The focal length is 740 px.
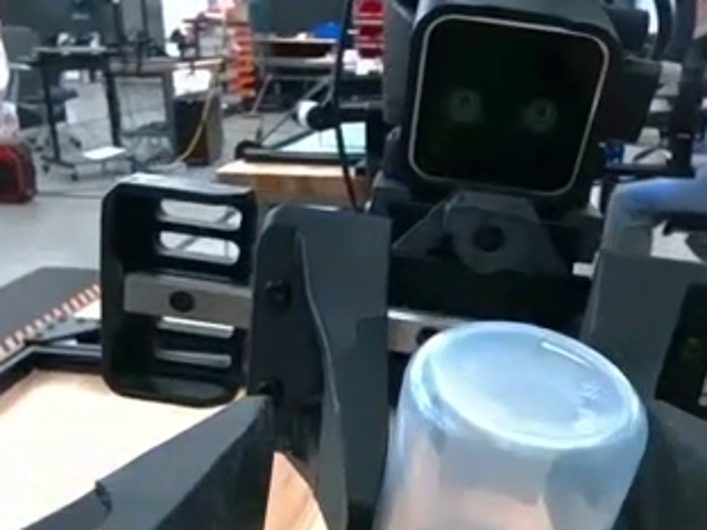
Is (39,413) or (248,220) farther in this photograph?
(39,413)

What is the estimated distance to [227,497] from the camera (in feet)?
0.274

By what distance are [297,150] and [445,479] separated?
1780 millimetres

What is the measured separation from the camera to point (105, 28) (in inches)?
198.24

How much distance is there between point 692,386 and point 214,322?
0.384 feet

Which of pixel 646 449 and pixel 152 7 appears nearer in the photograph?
pixel 646 449

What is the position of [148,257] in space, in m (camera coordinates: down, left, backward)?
(-0.002, 0.053, -0.194)

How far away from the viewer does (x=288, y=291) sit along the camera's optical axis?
0.164 meters

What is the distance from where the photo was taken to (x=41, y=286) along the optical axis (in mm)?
3283

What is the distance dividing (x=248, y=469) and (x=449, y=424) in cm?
2.6

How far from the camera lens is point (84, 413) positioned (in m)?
0.612

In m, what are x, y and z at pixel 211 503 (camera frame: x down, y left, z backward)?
(0.026, 0.015, -0.079)

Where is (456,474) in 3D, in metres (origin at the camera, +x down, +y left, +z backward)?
(0.028, -0.014, -0.095)

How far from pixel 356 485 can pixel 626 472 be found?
44 mm

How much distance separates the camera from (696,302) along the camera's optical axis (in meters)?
0.154

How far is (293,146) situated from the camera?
1.897 metres

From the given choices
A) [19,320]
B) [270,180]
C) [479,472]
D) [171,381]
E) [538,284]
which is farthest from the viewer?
[19,320]

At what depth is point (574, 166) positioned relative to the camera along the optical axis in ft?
0.612

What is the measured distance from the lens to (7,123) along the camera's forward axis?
5.039 meters

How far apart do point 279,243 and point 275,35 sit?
5129 mm

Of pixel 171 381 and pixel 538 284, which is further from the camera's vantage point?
pixel 171 381

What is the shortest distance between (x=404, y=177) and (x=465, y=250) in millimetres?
29

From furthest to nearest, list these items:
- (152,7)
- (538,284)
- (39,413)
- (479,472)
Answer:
1. (152,7)
2. (39,413)
3. (538,284)
4. (479,472)
